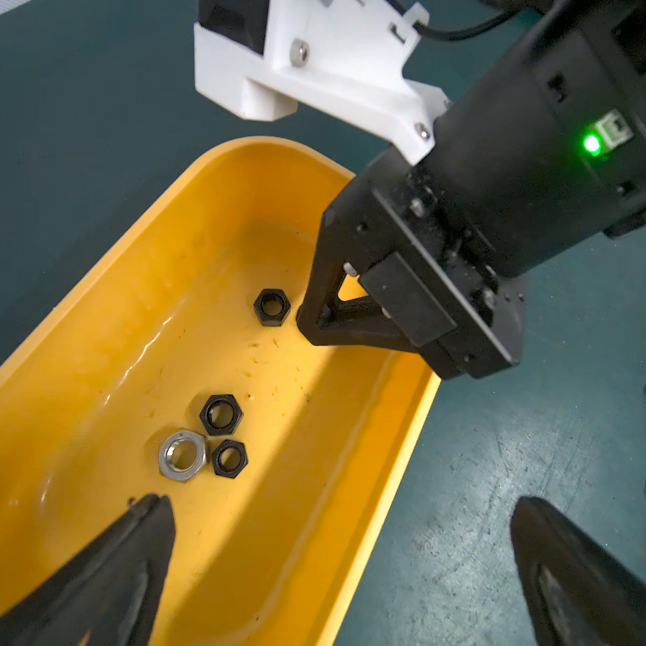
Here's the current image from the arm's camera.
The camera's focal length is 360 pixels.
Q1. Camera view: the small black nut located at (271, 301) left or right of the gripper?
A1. Left

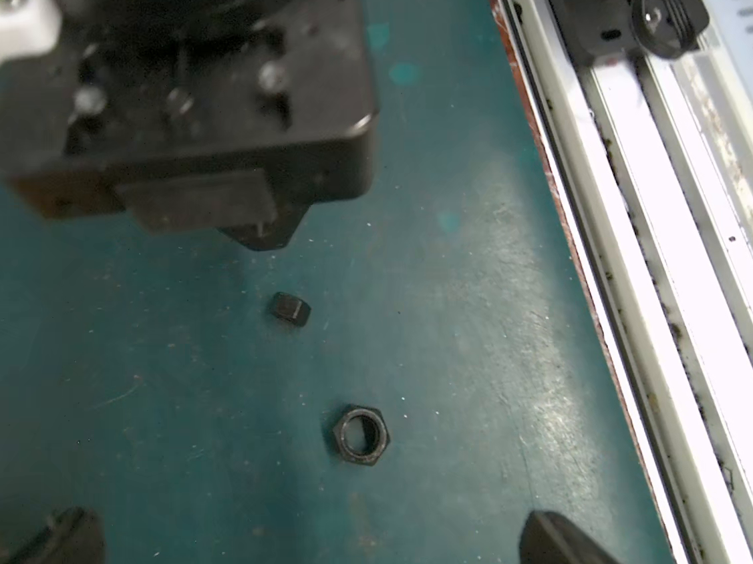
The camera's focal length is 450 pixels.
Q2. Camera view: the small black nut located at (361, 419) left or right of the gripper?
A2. Right

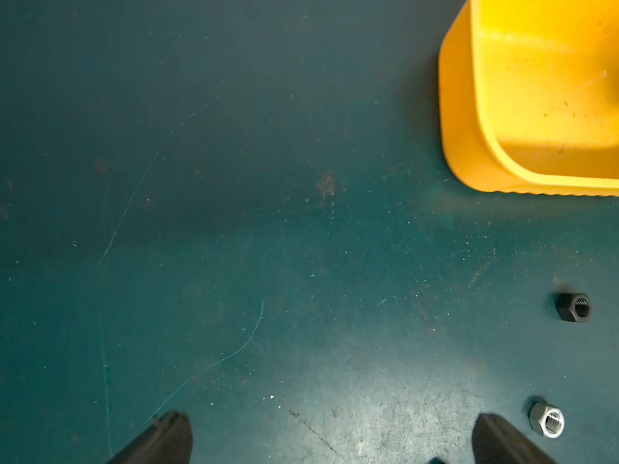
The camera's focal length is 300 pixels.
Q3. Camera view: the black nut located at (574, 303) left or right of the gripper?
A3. Right

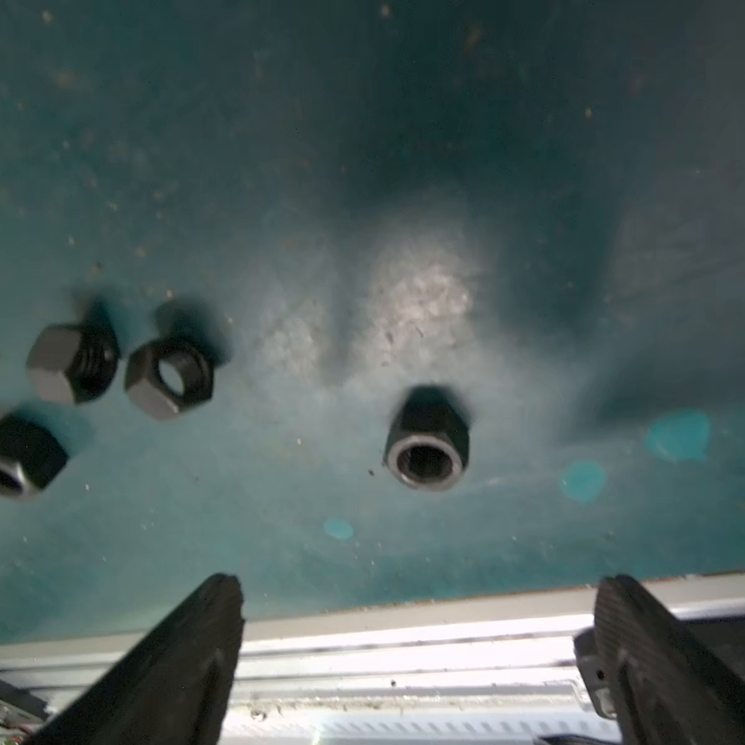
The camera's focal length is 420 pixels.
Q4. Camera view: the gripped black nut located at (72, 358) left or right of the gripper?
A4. Left

